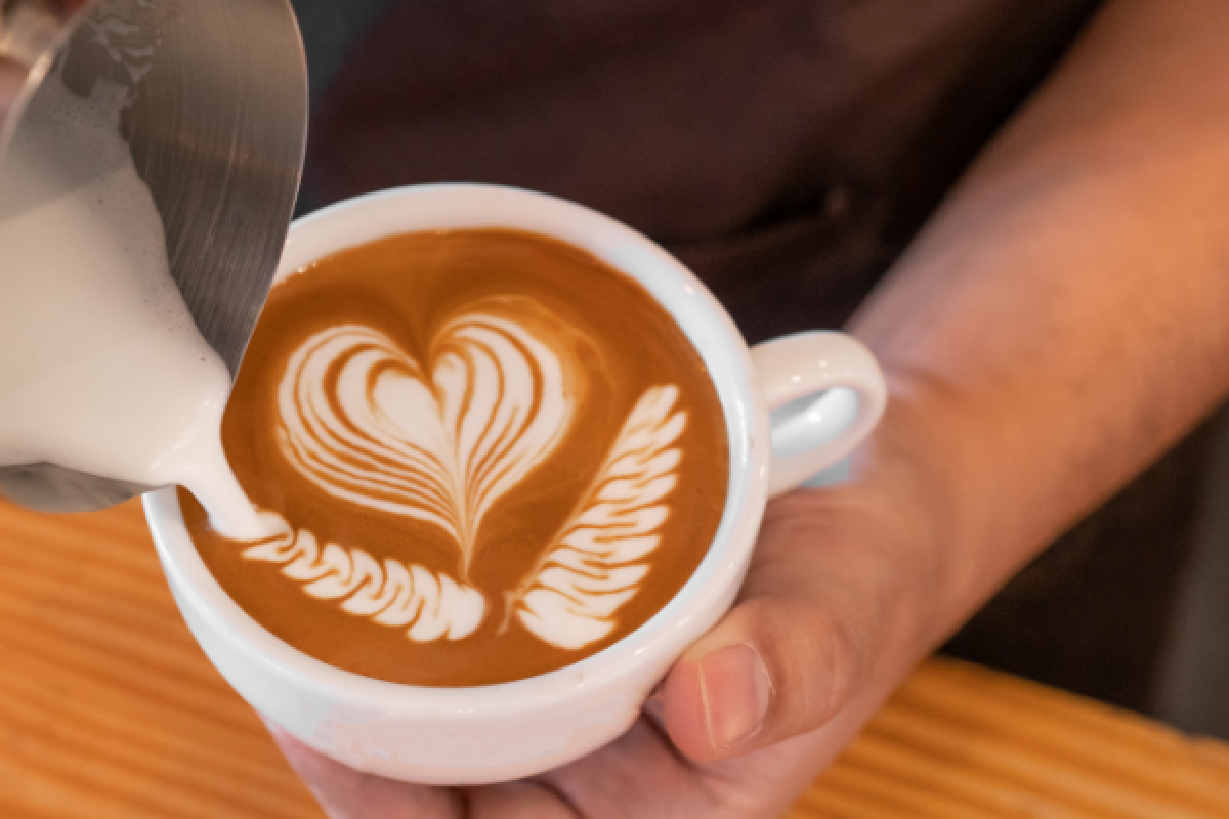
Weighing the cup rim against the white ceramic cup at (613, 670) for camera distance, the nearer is the white ceramic cup.
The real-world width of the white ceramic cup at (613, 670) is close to 11 cm.
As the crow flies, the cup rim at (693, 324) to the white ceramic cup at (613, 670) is 8 cm.
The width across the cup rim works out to 10 cm.
